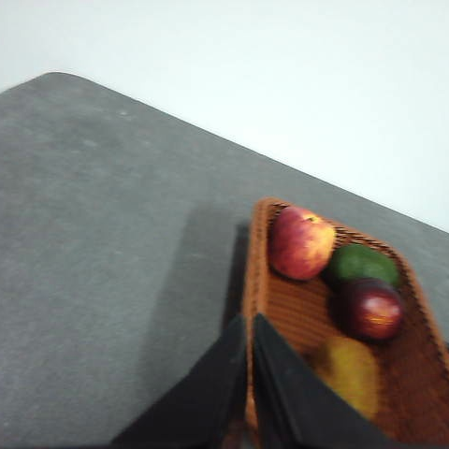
Operator: If you cropped rows off the bottom of the photo one at a time, which of the dark red fruit seen at (373,311) or the streaked apple would disappear first? Format: JSON
Robot: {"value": "the dark red fruit"}
Operator: If a curtain were drawn across the photo starting from the left edge, would the streaked apple be hidden before the centre is? Format: JSON
Robot: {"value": "no"}
Operator: Suppose a cable pulls the yellow-brown fruit and the green fruit seen at (365,265) toward the lens at the same speed. Does the green fruit seen at (365,265) arrive first? Format: JSON
Robot: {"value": "no"}
Operator: Starting at the middle of the photo, does the path to the streaked apple head away from or towards the right border? Format: JSON
Robot: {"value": "towards"}
Operator: Would you be wrong to say the yellow-brown fruit is in neither the centre nor the left of the picture? Format: JSON
Robot: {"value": "no"}
Operator: If they were matching objects, which would take up fewer pixels in this wrist-camera shot, the yellow-brown fruit or the green fruit seen at (365,265)? Format: JSON
Robot: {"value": "the green fruit"}
